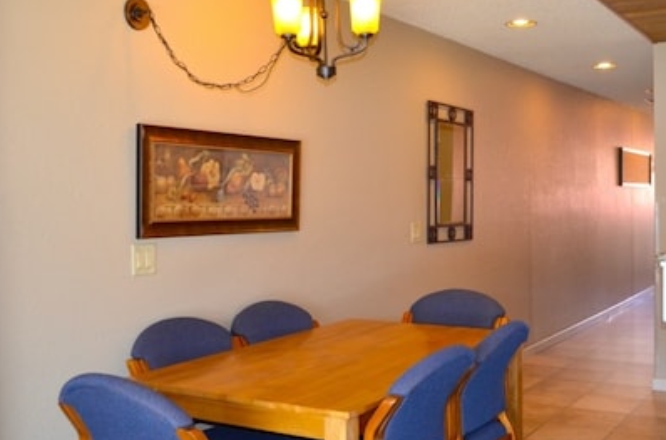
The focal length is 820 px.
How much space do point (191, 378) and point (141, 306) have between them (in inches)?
22.7

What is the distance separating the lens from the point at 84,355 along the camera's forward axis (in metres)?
2.92

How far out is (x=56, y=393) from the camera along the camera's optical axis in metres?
2.82

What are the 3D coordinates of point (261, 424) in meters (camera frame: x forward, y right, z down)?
(2.39, -0.21, 0.59)

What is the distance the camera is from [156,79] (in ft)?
10.4

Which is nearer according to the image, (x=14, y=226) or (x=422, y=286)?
(x=14, y=226)

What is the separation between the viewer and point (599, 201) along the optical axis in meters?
8.33

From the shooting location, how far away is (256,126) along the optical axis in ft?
12.1

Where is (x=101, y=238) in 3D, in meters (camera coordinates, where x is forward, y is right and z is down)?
(2.97, -0.83, 0.07)

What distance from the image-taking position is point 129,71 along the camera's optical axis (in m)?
3.06

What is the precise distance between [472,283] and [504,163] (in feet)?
3.47

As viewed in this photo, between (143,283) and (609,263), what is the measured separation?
6.64 metres

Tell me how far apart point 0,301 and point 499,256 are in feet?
13.5

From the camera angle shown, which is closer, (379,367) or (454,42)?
(379,367)

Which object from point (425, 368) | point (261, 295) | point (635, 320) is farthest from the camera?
point (635, 320)

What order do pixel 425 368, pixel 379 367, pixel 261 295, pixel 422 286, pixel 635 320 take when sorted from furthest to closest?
pixel 635 320, pixel 422 286, pixel 261 295, pixel 379 367, pixel 425 368

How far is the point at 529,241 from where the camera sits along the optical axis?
260 inches

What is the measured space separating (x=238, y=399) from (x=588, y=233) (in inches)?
246

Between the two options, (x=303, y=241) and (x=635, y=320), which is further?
(x=635, y=320)

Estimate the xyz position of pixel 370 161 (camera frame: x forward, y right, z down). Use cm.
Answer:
(454, 21, -33)

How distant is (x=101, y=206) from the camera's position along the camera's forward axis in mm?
2962

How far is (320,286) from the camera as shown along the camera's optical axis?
4.13m

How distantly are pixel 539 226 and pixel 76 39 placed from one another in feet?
15.8
